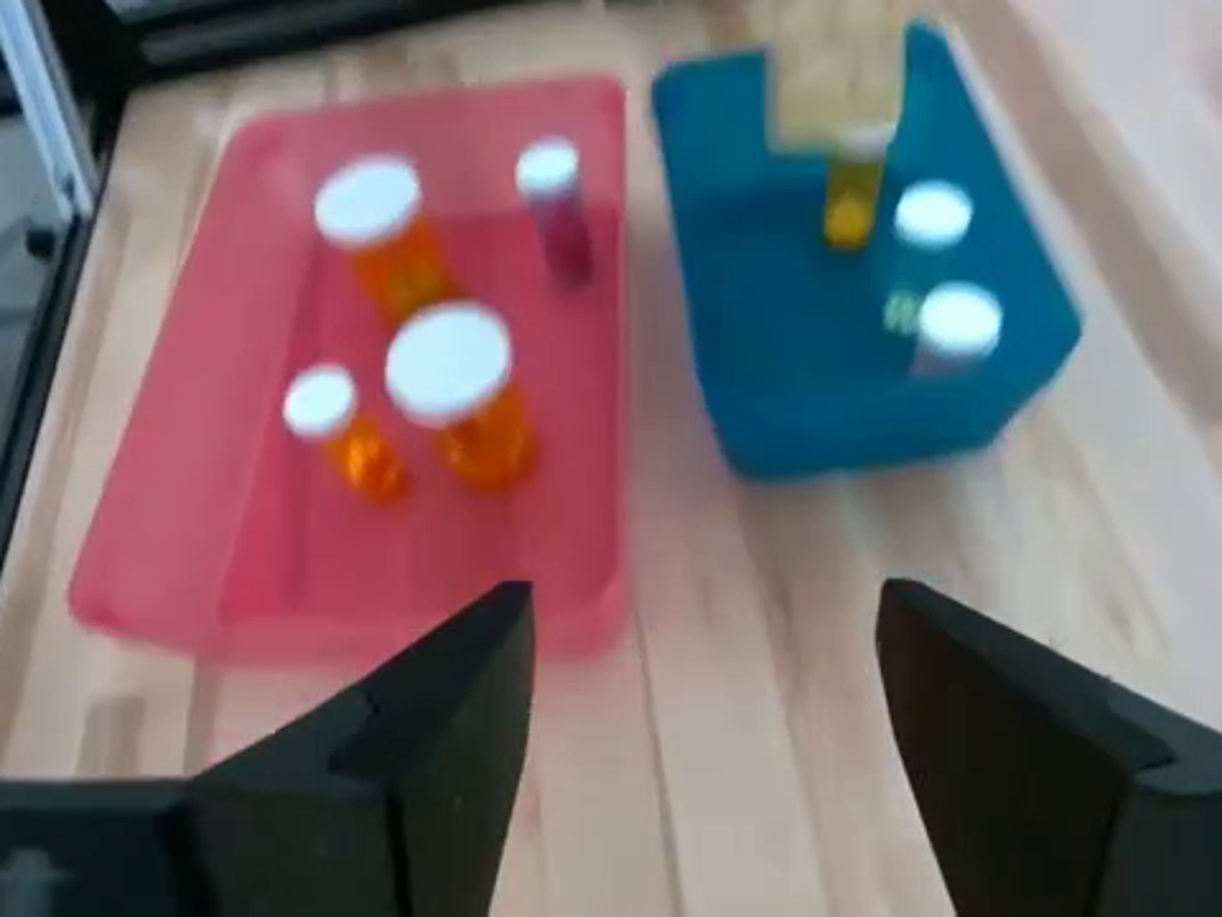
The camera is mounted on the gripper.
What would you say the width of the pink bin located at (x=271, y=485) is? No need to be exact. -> Roughly 20 centimeters
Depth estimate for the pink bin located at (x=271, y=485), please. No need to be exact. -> Roughly 36 centimeters
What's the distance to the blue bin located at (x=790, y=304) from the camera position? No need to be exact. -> Roughly 38 centimeters
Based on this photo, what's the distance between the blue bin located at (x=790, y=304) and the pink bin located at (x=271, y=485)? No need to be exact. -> Roughly 25 centimeters
